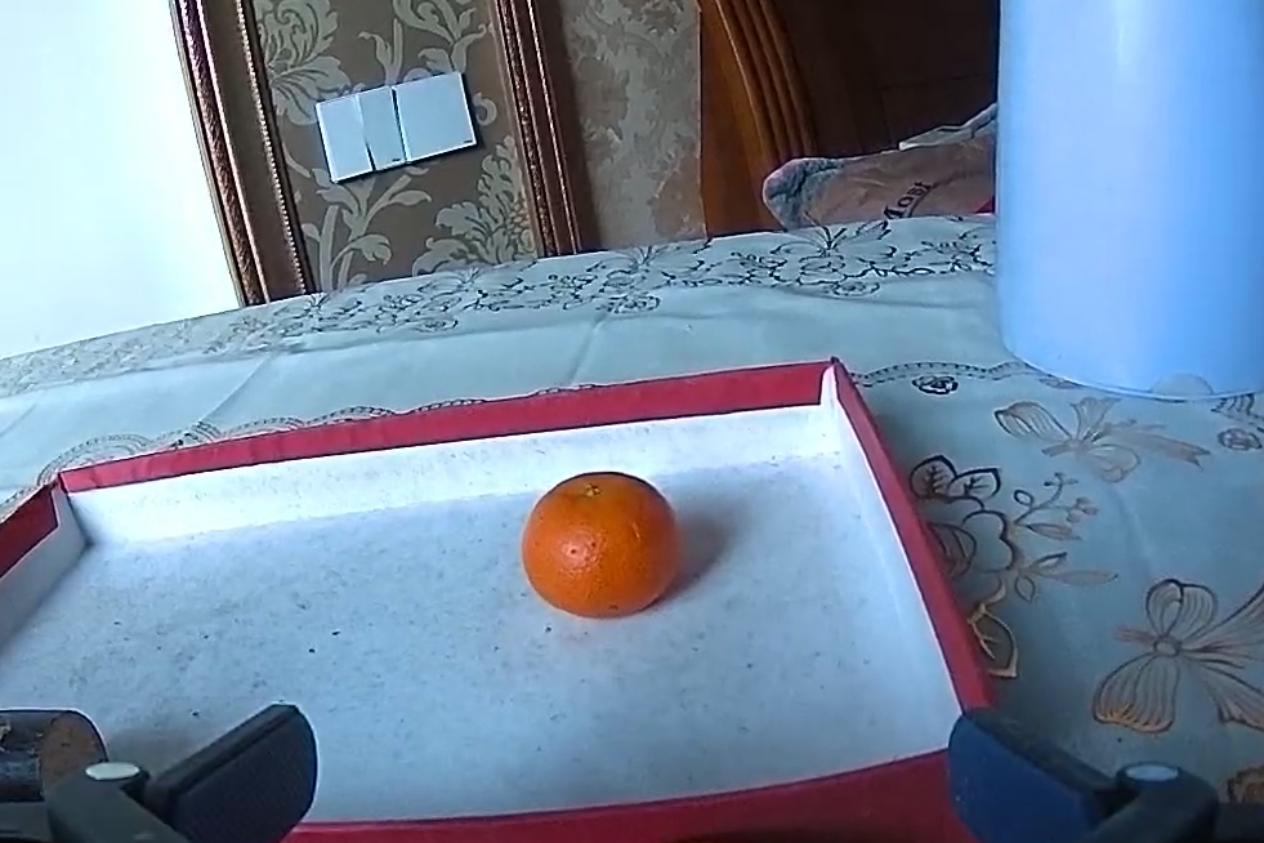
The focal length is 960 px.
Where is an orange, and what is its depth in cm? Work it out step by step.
Location: (598, 532)
Endpoints: (522, 544), (678, 544)
Size in pixels = 678 - 522 = 156 px
True size ≈ 4.3 cm
Distance from the camera = focal length · true size / size in pixels = 960 · 4.3 / 156 = 26.5 cm
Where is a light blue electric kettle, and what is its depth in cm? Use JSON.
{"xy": [1164, 190], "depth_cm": 31.5}
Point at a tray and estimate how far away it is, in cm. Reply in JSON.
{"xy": [513, 748], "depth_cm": 22.6}
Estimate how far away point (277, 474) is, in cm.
34.8
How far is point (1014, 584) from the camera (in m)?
0.252
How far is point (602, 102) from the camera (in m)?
1.178
